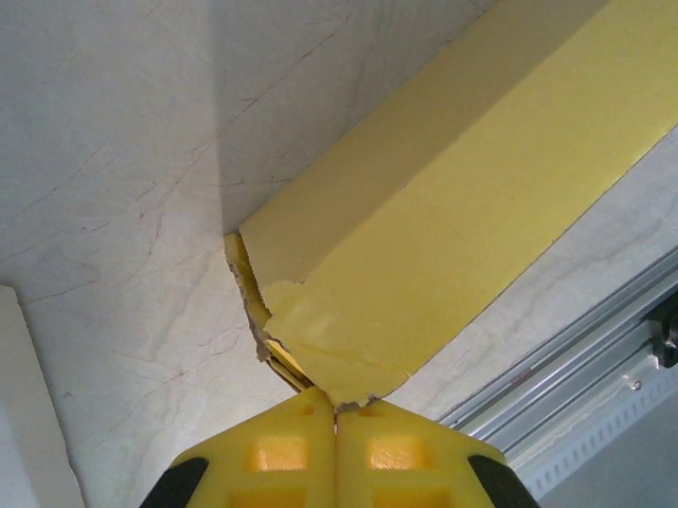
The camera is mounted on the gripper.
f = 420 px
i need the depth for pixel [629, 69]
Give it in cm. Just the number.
10.1
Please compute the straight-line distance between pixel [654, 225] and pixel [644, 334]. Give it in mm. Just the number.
108
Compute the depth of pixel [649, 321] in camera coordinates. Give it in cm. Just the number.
37.0
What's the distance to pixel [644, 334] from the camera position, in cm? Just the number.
37.3
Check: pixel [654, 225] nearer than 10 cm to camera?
no
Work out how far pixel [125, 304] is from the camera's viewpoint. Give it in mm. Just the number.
204
